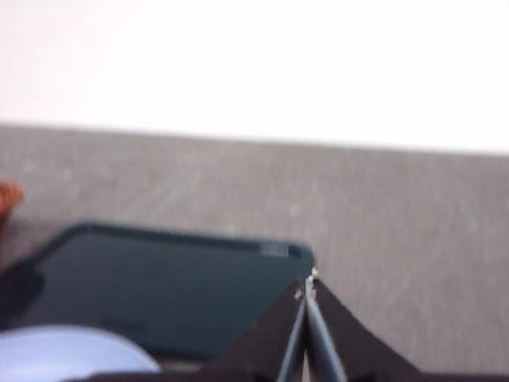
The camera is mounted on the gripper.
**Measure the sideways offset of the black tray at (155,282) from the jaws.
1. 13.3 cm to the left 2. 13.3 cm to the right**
1. 13.3 cm to the left

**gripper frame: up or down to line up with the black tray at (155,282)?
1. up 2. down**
2. down

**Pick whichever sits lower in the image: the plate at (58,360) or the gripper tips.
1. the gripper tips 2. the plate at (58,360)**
2. the plate at (58,360)

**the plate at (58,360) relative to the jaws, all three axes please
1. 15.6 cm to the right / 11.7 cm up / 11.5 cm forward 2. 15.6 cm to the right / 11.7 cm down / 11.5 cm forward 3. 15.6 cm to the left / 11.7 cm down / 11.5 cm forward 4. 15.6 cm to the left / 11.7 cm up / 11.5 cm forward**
3. 15.6 cm to the left / 11.7 cm down / 11.5 cm forward

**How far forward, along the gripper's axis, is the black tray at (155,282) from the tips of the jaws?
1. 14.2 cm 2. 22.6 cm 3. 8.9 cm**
2. 22.6 cm

